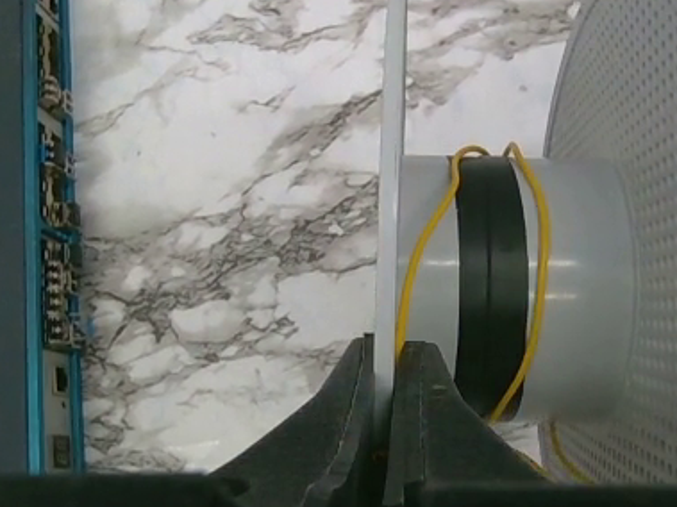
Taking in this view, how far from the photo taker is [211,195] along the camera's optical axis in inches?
15.88

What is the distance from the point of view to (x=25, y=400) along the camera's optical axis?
0.345 metres

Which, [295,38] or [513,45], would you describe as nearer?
[513,45]

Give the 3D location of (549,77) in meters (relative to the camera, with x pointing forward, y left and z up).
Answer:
(0.383, -0.118, 0.099)

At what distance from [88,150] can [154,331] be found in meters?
0.118

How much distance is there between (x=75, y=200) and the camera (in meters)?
0.418

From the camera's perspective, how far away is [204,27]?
43.5 centimetres

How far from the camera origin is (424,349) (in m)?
0.134

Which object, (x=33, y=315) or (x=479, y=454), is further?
(x=33, y=315)

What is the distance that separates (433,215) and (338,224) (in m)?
0.207

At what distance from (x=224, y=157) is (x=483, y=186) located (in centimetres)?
25.0

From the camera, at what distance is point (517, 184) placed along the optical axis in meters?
0.183

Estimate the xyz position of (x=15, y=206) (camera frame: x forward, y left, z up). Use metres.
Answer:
(0.375, 0.161, 0.024)

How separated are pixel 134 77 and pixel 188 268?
0.412ft

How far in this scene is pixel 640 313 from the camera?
0.163 metres

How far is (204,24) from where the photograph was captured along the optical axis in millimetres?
436

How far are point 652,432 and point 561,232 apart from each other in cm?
5.4

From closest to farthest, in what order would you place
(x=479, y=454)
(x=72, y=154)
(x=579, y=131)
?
(x=479, y=454) < (x=579, y=131) < (x=72, y=154)

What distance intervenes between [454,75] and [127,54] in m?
0.197

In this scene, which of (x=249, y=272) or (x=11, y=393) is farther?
(x=249, y=272)

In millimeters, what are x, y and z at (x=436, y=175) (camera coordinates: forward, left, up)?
(187, -27, 21)

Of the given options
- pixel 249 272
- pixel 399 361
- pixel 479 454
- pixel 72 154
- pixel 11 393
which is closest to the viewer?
pixel 479 454

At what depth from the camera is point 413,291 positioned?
17.5 cm
